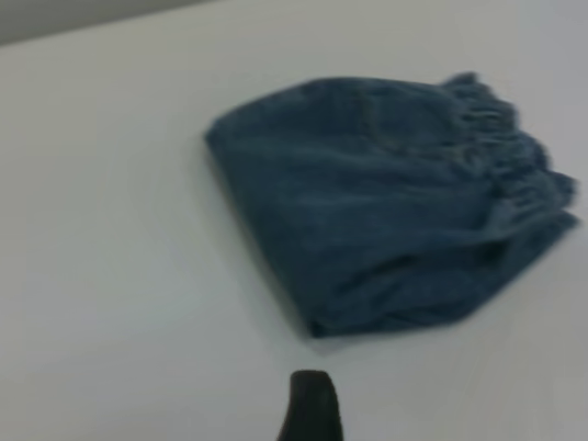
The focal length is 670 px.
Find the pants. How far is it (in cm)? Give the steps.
Pixel: (380, 198)
Endpoints: (340, 76), (471, 313)
Span in the image = √((471 − 340)² + (313 − 76)²) = 271 px
Actual span ≈ 22.4 cm
Distance = focal length × actual span / span in the image = 670 × 22.4 / 271 = 55.4 cm
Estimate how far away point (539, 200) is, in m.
0.525
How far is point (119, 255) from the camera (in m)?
0.535
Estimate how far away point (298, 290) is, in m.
0.482
